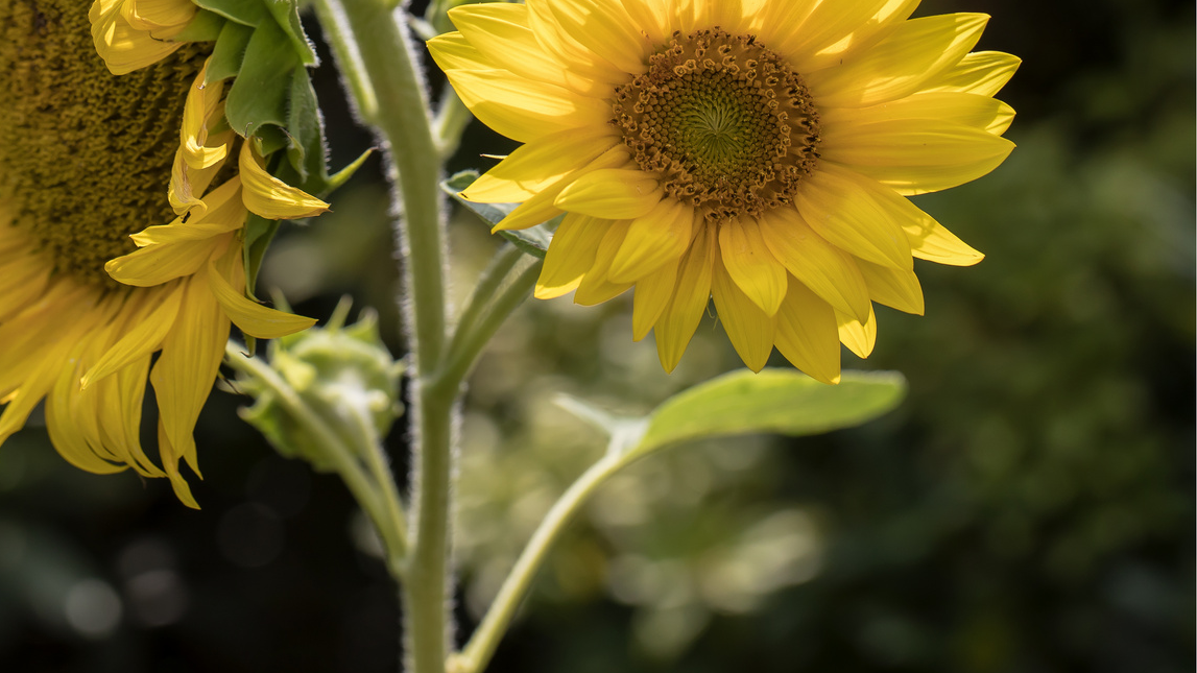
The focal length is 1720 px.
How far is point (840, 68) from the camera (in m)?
0.272
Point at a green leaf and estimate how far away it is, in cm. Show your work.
Location: (770, 405)
Endpoints: (648, 422), (902, 388)
Size in the image = √((902 - 648)² + (422 - 388)²) = 256 px
Physical size ≈ 5.3 cm
Depth = focal length × physical size / size in the image = 1720 × 5.3 / 256 = 35.6 cm
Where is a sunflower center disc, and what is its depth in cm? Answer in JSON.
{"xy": [67, 102], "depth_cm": 31.4}
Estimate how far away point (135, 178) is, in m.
0.309
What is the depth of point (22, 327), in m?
0.324
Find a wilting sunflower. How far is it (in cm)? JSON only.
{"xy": [29, 99], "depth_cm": 32.0}
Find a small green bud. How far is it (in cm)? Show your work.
Location: (329, 388)
Endpoints: (256, 429), (388, 353)
Size in the image = √((388 - 256)² + (429 - 353)²) = 152 px
Physical size ≈ 3.1 cm
Depth = focal length × physical size / size in the image = 1720 × 3.1 / 152 = 35.1 cm
